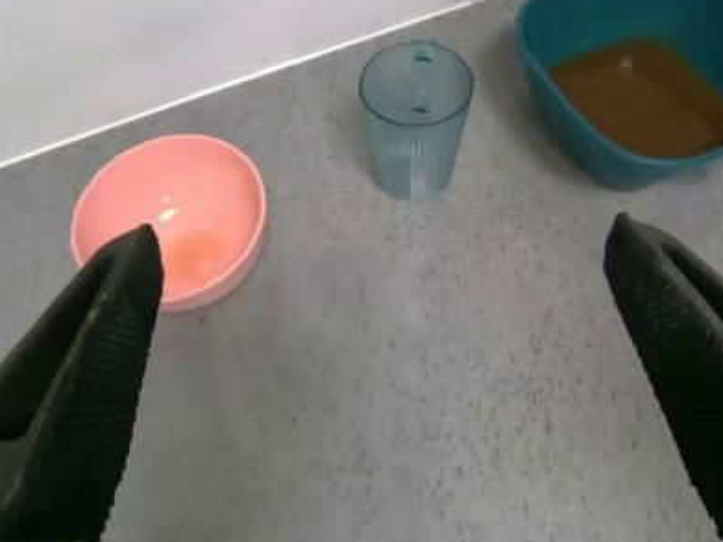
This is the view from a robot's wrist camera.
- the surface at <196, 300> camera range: 0.43 m
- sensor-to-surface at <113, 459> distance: 0.09 m
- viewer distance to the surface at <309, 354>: 0.46 m
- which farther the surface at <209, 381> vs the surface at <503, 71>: the surface at <503, 71>
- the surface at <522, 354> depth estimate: 0.45 m
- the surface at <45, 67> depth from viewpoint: 0.50 m
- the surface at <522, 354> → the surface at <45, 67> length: 0.47 m
